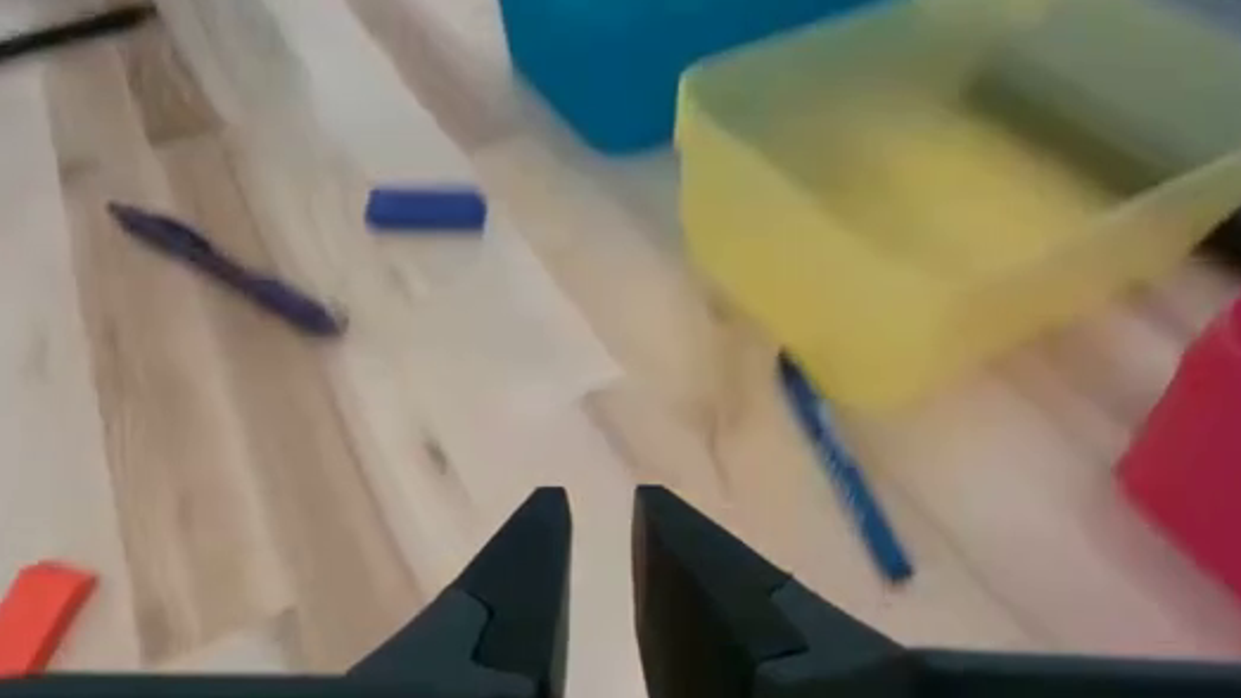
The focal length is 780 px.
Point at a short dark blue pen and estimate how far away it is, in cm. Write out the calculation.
Location: (843, 471)
Endpoints: (783, 356), (902, 581)
Apparent size = sqrt((902 - 783)**2 + (581 - 356)**2) = 255 px
Real size ~ 8.8 cm
Distance = focal length * real size / apparent size = 780 * 8.8 / 255 = 26.9 cm
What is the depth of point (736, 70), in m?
0.280
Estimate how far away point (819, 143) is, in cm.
33.0
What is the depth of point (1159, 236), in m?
0.258
